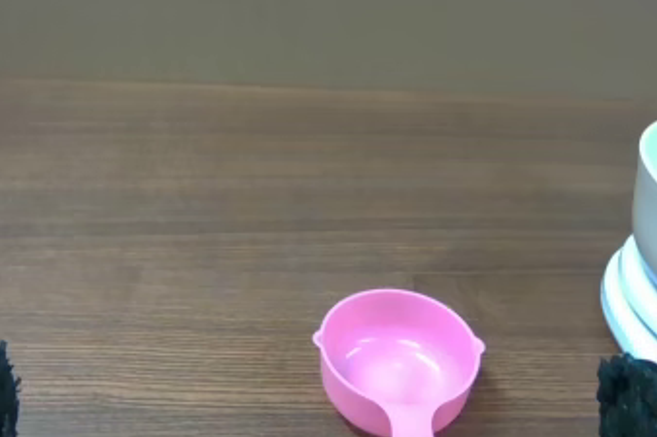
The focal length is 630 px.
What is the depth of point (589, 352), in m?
0.333
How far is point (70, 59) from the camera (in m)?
0.593
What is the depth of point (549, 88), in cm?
63.6
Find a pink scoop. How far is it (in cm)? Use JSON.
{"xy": [397, 344], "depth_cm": 31.8}
